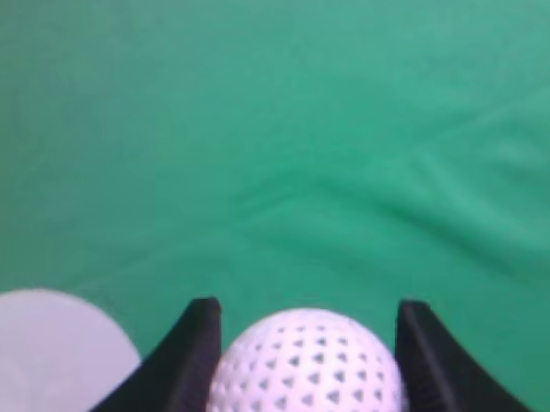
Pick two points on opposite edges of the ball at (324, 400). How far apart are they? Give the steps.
True size ≈ 3.5 cm
Edges: (209, 400), (404, 400)
Apparent size = 404 - 209 = 195 px
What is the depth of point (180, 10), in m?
0.282
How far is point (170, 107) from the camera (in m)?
0.285
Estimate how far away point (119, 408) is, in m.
0.078
